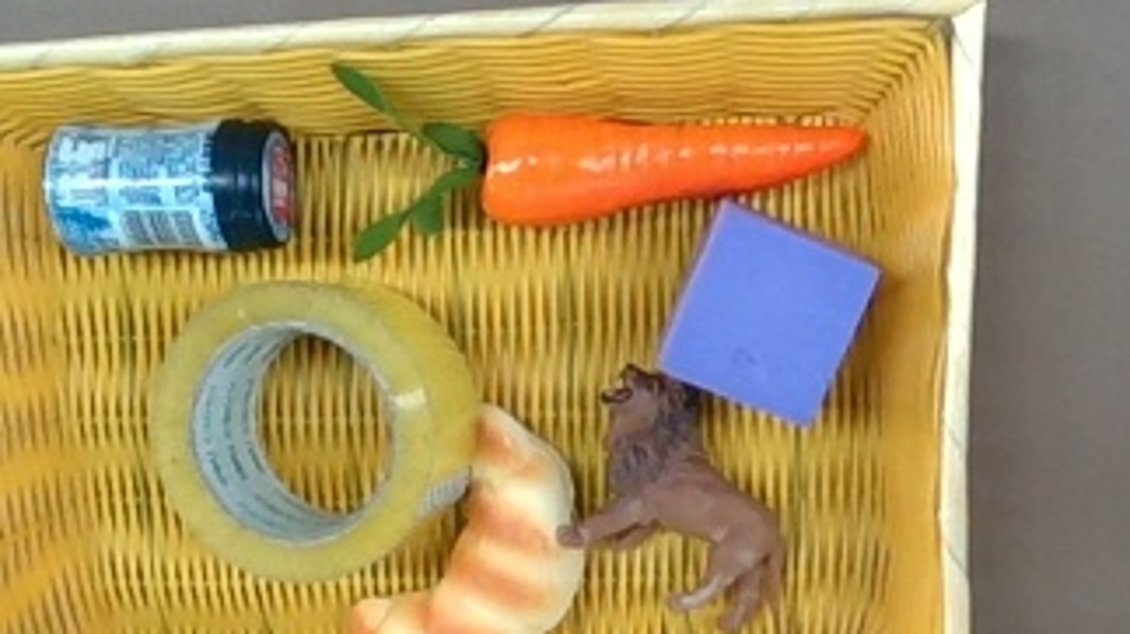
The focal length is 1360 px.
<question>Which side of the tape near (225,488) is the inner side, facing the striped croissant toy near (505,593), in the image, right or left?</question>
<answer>right</answer>
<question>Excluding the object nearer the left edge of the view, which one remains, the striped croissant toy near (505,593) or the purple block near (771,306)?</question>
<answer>the purple block</answer>
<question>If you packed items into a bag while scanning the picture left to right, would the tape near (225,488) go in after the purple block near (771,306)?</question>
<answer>no</answer>
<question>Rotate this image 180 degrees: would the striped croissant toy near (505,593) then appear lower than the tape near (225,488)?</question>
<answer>no</answer>
